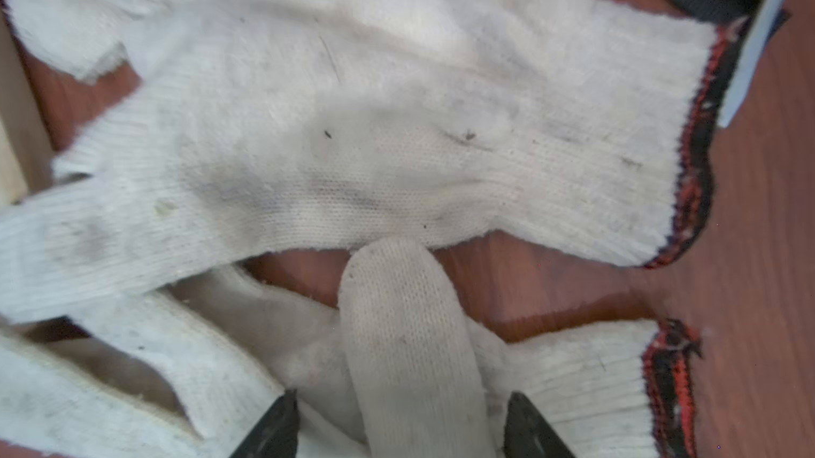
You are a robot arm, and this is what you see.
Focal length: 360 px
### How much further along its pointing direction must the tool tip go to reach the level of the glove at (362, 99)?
1.4 in.

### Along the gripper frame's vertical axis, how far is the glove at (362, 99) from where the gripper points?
Up by 2.8 in.

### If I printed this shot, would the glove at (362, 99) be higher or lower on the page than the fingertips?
Higher.

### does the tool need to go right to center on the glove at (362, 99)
No.

